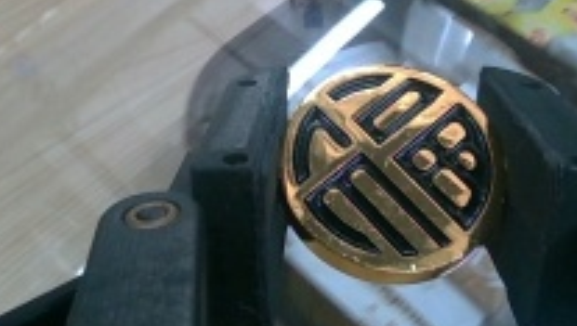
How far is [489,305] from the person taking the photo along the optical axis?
0.647 feet

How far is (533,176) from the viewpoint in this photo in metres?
0.08

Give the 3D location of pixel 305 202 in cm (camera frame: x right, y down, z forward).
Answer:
(0.3, 0.6, 9.5)

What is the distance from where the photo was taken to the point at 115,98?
0.866 feet

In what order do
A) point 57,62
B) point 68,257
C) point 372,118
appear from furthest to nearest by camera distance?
point 57,62 > point 68,257 > point 372,118

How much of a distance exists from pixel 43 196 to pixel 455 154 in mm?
189

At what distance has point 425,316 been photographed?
0.627 ft

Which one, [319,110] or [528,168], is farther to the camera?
[319,110]

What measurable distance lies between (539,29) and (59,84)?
8.09 inches

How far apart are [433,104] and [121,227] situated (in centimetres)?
5.5

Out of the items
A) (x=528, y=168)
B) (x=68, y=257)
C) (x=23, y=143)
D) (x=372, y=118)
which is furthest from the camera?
(x=23, y=143)

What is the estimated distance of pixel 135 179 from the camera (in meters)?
0.24

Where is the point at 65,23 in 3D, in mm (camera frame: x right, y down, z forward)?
(-104, -66, 284)

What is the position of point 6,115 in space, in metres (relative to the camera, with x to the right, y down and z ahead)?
(-0.117, -0.020, 0.259)

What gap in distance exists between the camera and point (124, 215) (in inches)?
2.95

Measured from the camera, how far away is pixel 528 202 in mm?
82

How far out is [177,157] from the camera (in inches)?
9.86

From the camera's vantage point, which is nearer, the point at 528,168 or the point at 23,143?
the point at 528,168

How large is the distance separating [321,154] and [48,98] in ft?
0.65

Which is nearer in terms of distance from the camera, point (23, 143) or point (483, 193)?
point (483, 193)

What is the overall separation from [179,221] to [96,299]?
0.046ft

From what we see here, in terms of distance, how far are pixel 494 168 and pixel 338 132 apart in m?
0.03

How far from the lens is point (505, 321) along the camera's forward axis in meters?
0.20
